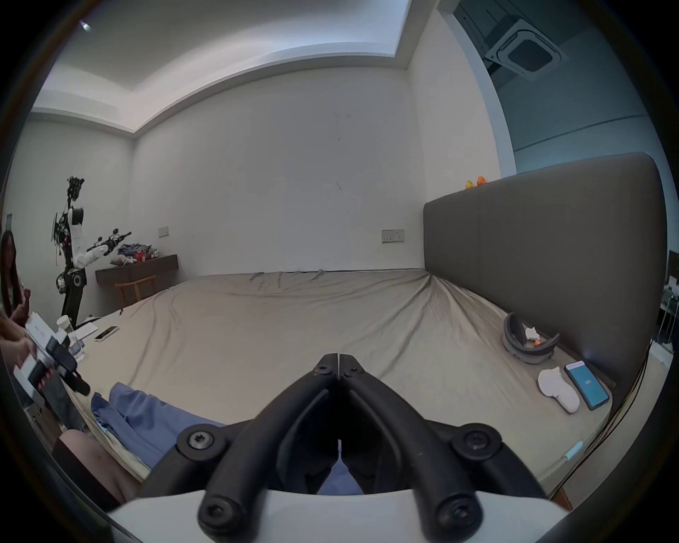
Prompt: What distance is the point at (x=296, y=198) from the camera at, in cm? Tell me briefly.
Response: Along the camera's viewing axis, the point at (x=296, y=198) is 142.3 centimetres out.

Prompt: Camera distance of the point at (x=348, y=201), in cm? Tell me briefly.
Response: Measured from the camera, the point at (x=348, y=201) is 141.3 centimetres away.

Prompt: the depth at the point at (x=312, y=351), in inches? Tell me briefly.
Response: The distance from the camera to the point at (x=312, y=351) is 19.7 inches.

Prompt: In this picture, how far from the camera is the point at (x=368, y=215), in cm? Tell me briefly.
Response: From the viewpoint of this photo, the point at (x=368, y=215) is 142.6 centimetres away.

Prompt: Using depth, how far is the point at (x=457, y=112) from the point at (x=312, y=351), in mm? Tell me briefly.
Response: Measured point to point, the point at (x=457, y=112) and the point at (x=312, y=351) are 1308 millimetres apart.

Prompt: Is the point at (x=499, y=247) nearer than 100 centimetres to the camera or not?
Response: Yep

